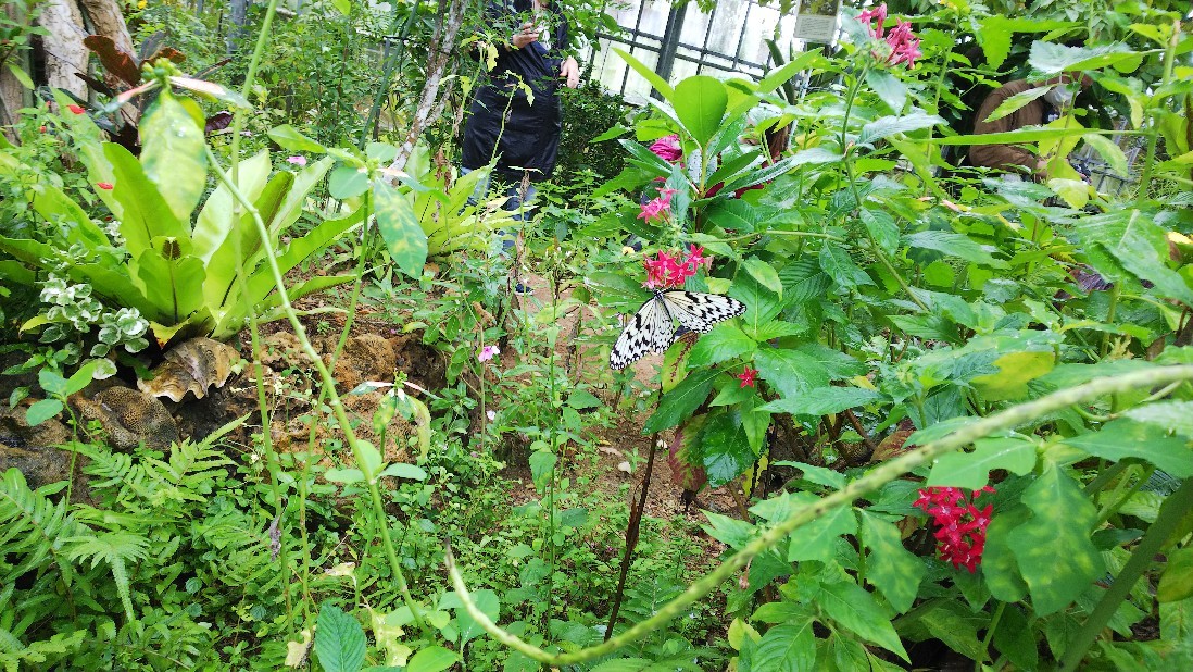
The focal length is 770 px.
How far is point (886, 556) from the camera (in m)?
0.508
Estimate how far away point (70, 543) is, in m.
0.785
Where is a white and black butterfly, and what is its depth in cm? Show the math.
Location: (665, 319)
Edges: (608, 355), (735, 298)
Size in pixels = √((735 − 608)² + (355 − 298)²) = 139 px
Physical size ≈ 12.4 cm
Depth = focal length × physical size ÷ size in pixels = 770 × 12.4 ÷ 139 = 68.7 cm
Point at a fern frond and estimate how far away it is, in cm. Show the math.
Location: (112, 558)
Edges: (92, 535), (135, 619)
Size in pixels = √((135 − 92)² + (619 − 535)²) = 94 px
Physical size ≈ 9.2 cm
Depth = focal length × physical size ÷ size in pixels = 770 × 9.2 ÷ 94 = 75.4 cm
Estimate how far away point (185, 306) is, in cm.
114.8
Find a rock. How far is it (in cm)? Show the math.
Location: (129, 418)
Edges: (71, 398), (178, 436)
Size in pixels = √((178 − 71)² + (436 − 398)²) = 114 px
Physical size ≈ 15.0 cm
Depth = focal length × physical size ÷ size in pixels = 770 × 15.0 ÷ 114 = 101.3 cm
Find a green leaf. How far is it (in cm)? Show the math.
Location: (1056, 542)
Edges: (1056, 465), (1056, 611)
Size in pixels = 611 − 465 = 146 px
Physical size ≈ 8.4 cm
Depth = focal length × physical size ÷ size in pixels = 770 × 8.4 ÷ 146 = 44.3 cm
